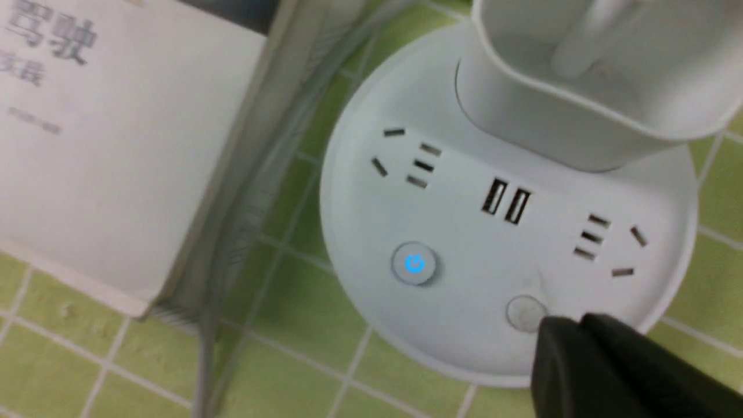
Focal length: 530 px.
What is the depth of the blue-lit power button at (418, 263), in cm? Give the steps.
True span ≈ 1.5 cm
Opposite edges: (392, 263), (435, 263)
Span in the image = 435 − 392 = 43 px
Depth = focal length × true span ÷ span in the image = 530 × 1.5 ÷ 43 = 18.5 cm
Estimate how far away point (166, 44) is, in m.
0.183
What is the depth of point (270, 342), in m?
0.218
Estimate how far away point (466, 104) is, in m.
0.176
